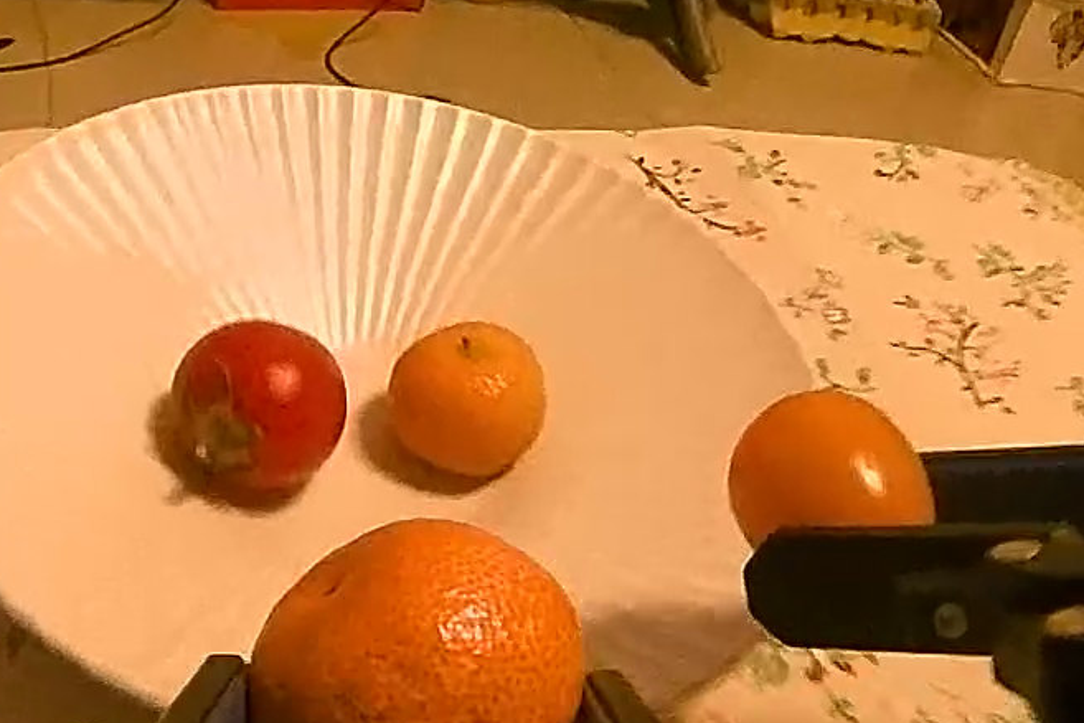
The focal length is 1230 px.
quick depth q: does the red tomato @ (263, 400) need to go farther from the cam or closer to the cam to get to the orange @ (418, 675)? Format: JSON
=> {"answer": "closer"}
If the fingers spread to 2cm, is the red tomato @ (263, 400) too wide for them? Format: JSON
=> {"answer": true}
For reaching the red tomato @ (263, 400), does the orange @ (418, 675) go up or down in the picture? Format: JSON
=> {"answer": "up"}
